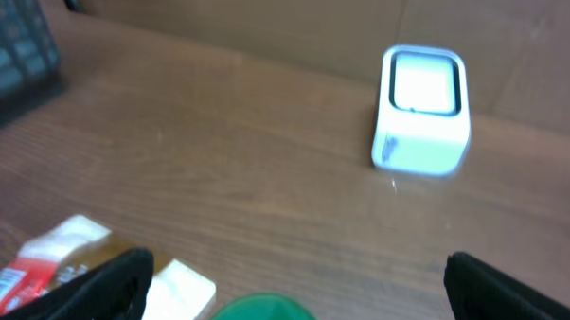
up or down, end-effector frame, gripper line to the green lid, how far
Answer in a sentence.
For the arm to point straight at the green lid, its up/down shift in the gripper's own frame is 5.0 inches down.
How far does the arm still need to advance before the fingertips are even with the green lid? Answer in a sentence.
For the fingertips to be even with the green lid, the arm must advance 3.3 inches.
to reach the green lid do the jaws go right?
No
